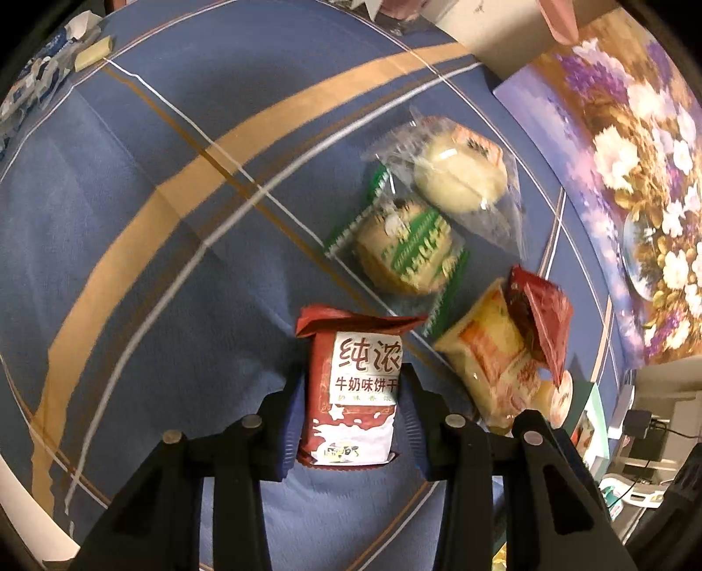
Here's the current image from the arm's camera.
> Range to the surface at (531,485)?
The depth is 4.4cm.
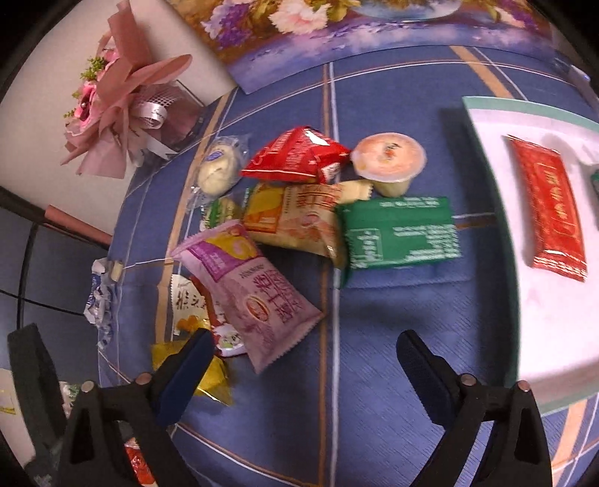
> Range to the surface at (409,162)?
The depth is 12.4cm.
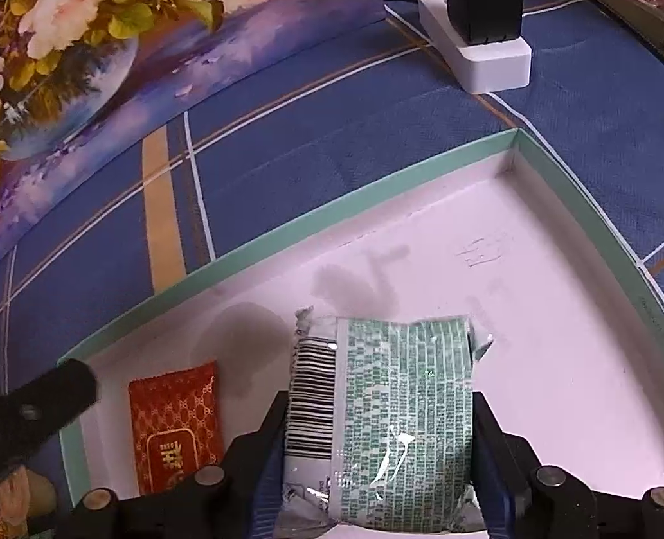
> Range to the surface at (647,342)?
The depth is 13.0cm.
